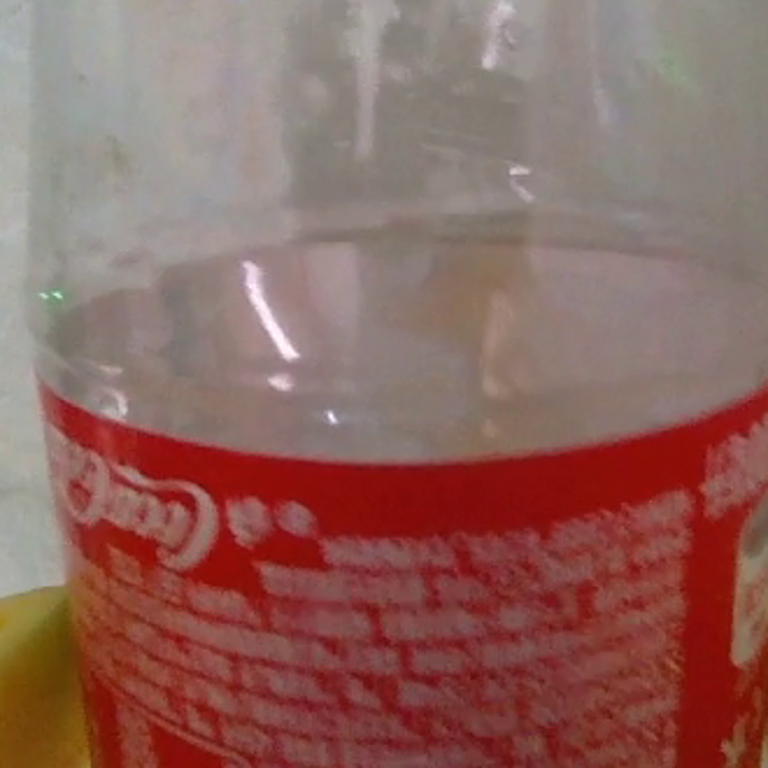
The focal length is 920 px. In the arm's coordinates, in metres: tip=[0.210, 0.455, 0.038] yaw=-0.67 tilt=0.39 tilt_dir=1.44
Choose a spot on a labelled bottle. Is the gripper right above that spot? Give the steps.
Labelled bottle: pixel (336, 452)
Spot straight below the gripper: (429, 636)
Gap right in the image: about 0.001 m
Gap up in the image: about 0.029 m
Image right, in the arm's axes = (cos(yaw), sin(yaw)) = (cos(-0.67), sin(-0.67)) = (0.784, -0.621)
Image up, in the arm's axes = (-sin(yaw), cos(yaw)) = (0.621, 0.784)
Move = gap right * image right + gap up * image up = 0.001 * (0.784, -0.621) + 0.029 * (0.621, 0.784) = (0.019, 0.022) m
Goal = tip + move = (0.210, 0.455) + (0.019, 0.022) = (0.229, 0.477) m
Distance to move = sqrt(0.019^2 + 0.022^2) = 0.029 m
Lined up (within 0.02 m)? 0.029 >= 0.02, so no
